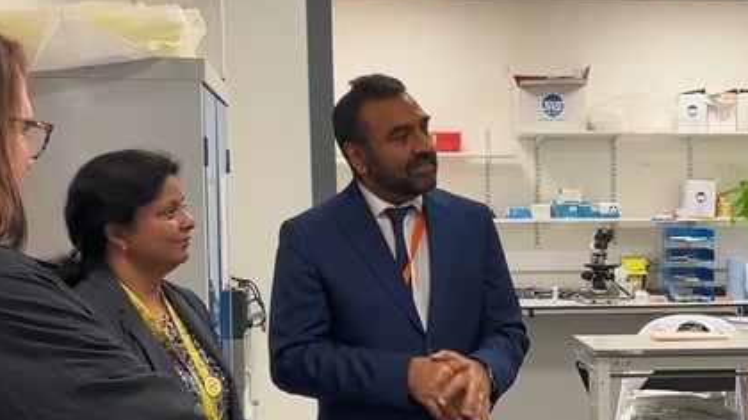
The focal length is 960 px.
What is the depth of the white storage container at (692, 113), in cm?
561.3
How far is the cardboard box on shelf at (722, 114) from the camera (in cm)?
562.9
